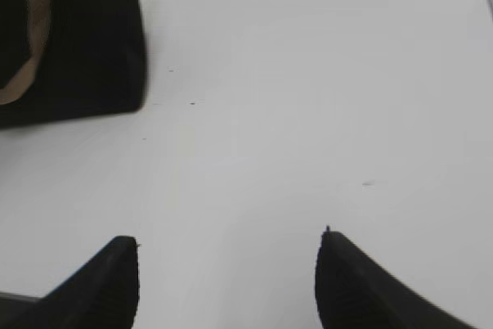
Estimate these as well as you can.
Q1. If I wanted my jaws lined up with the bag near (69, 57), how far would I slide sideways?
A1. Left by 15.8 centimetres.

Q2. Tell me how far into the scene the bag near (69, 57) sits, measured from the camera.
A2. Approximately 41.6 centimetres.

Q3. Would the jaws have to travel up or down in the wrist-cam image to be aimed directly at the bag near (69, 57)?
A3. Up.

